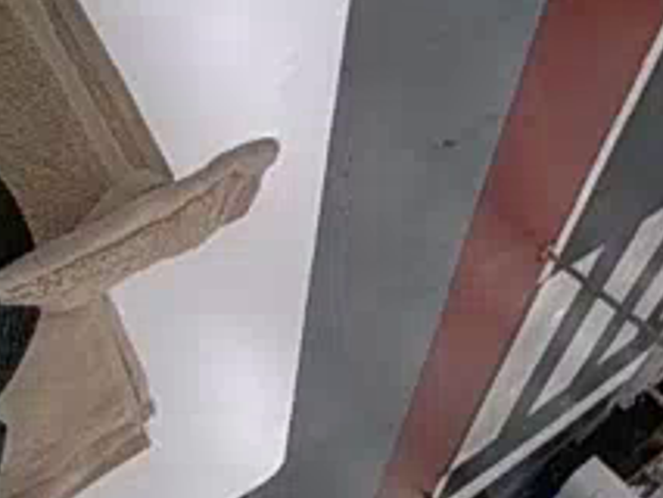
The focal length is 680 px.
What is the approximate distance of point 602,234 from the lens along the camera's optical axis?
4.068 meters

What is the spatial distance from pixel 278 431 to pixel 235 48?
1.807ft

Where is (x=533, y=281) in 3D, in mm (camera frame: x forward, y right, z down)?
(3810, 1093, 184)

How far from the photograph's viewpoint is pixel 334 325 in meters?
2.693

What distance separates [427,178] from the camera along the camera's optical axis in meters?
2.445

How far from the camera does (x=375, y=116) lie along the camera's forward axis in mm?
2043

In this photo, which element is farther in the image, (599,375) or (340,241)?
(599,375)

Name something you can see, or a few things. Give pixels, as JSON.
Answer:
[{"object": "towel", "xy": [132, 228]}]

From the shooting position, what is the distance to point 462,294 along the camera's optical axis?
3316mm

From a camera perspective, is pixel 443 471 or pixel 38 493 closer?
pixel 38 493

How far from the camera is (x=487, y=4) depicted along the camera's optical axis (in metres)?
2.055

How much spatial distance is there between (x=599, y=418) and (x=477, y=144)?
6245mm

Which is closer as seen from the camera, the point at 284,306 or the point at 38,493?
the point at 38,493

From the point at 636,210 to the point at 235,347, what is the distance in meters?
3.951

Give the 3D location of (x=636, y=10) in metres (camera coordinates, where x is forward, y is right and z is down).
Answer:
(2.664, 1.119, -0.878)

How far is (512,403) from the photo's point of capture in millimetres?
5139

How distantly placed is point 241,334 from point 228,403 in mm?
114

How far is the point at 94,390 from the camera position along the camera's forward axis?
544 mm
